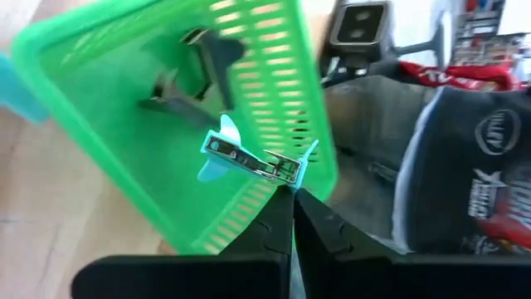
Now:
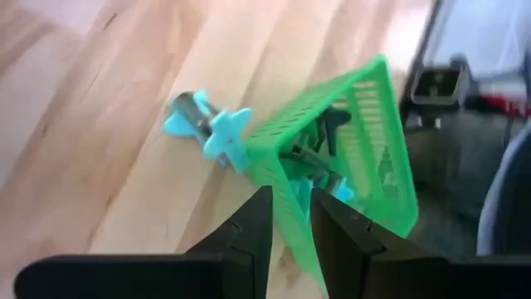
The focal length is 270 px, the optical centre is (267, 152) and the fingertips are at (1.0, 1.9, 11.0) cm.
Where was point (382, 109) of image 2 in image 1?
[292, 44]
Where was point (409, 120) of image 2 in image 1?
[330, 68]
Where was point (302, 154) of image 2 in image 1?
[167, 100]
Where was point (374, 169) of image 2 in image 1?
[285, 126]
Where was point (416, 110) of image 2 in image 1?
[338, 57]
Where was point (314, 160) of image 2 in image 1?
[190, 111]
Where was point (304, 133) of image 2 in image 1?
[170, 65]
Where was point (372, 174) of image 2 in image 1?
[283, 133]
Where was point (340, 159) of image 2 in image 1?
[241, 115]
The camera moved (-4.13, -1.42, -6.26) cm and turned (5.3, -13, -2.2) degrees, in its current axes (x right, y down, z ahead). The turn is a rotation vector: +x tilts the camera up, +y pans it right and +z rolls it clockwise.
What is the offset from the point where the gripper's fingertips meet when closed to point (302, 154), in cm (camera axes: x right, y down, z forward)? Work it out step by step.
Match in image 1: (167, 100)
Lens distortion: small
Without the rotation = (167, 100) rotated by (-5.3, 13, 2.2) degrees = (235, 125)
Parallax in x = 235 - 302 = -67 px
Pixels from centre = 235 - 267 = -32 px
Depth = (focal length * move right - pixels from centre * move ahead) / parallax = (270 * (-4.13) - (-32) * (-6.26)) / (-67) = (-1115.1 - 200.32) / (-67) = -1315.42 / (-67) = 19.6 cm
Right of the camera = (x - centre x) * depth / focal length = (302 - 267) * 19.6 / 270 = 2.5 cm
Down from the camera = (y - centre y) * depth / focal length = (154 - 152) * 19.6 / 270 = 0.1 cm
From the fingertips = (right, down, depth) - fingertips = (2.5, 0.1, 19.6) - (1.0, 1.9, 11.0) = (1.5, -1.8, 8.6) cm
If I closed now, would that point be between the fingertips? no
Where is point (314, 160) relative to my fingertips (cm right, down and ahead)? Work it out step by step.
Match in image 1: (190, 111)
Lens distortion: small
Without the rotation = (190, 111) rotated by (-5.3, 13, 2.2) degrees = (255, 136)
Parallax in x = 255 - 314 = -59 px
Pixels from centre = 255 - 267 = -12 px
Depth = (focal length * move right - pixels from centre * move ahead) / parallax = (270 * (-4.13) - (-12) * (-6.26)) / (-59) = (-1115.1 - 75.12) / (-59) = -1190.22 / (-59) = 20.2 cm
Right of the camera = (x - centre x) * depth / focal length = (314 - 267) * 20.2 / 270 = 3.5 cm
Down from the camera = (y - centre y) * depth / focal length = (160 - 152) * 20.2 / 270 = 0.6 cm
From the fingertips = (right, down, depth) - fingertips = (3.5, 0.6, 20.2) - (1.0, 1.9, 11.0) = (2.5, -1.3, 9.2) cm
If I closed now, would that point be between the fingertips? no
